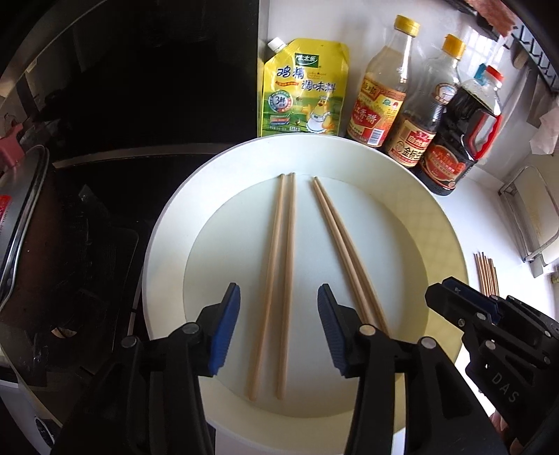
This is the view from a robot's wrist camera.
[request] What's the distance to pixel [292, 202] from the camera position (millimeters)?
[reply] 232 mm.
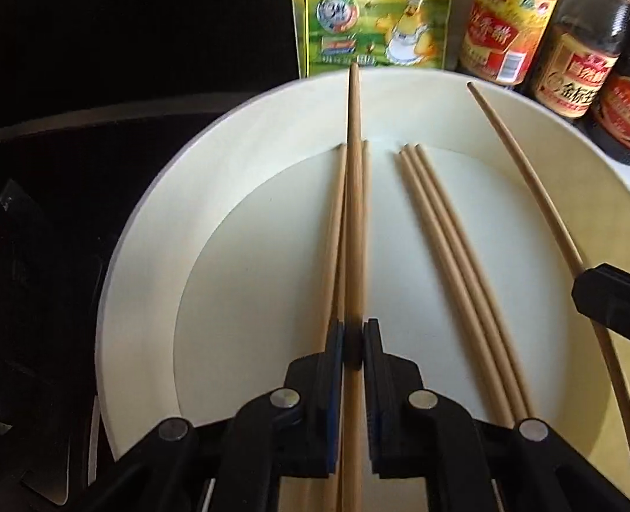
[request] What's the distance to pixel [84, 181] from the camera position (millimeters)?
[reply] 273 mm.
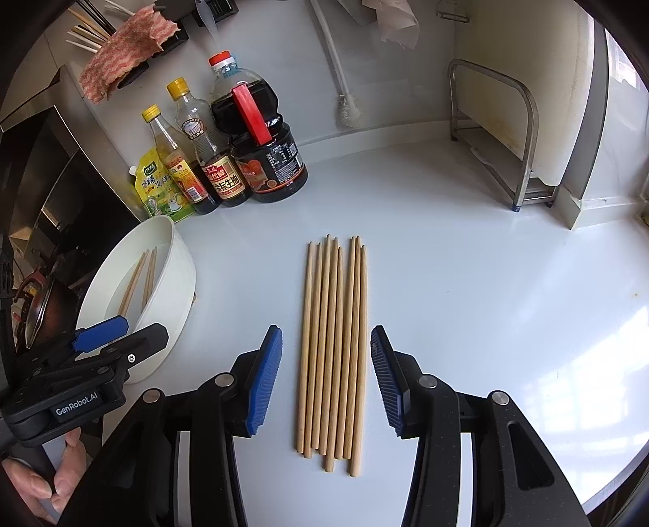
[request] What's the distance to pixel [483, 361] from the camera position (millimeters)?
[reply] 181 mm.
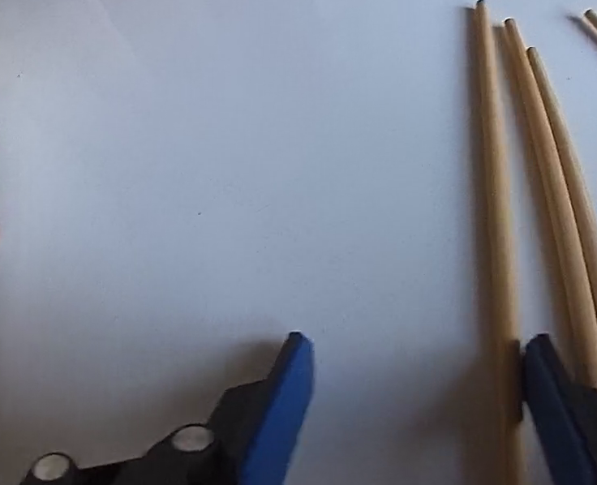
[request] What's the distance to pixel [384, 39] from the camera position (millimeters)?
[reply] 168 mm.
